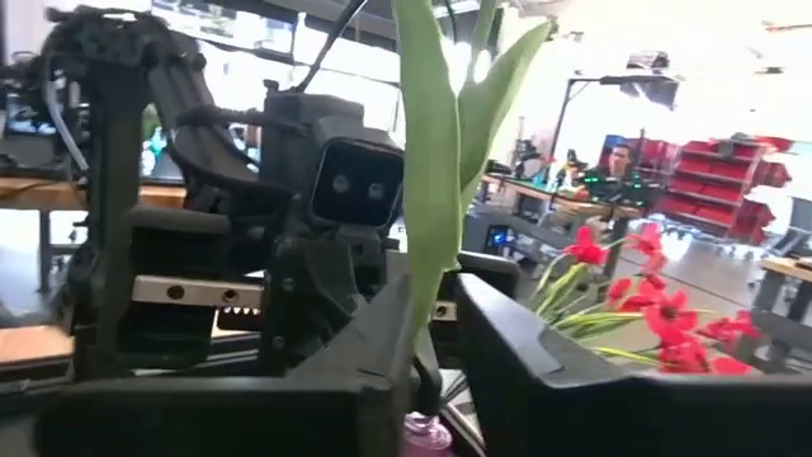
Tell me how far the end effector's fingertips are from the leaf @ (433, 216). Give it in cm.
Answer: 2.1 cm.
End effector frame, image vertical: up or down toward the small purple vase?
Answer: Down.
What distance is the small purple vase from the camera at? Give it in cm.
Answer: 40.1 cm.
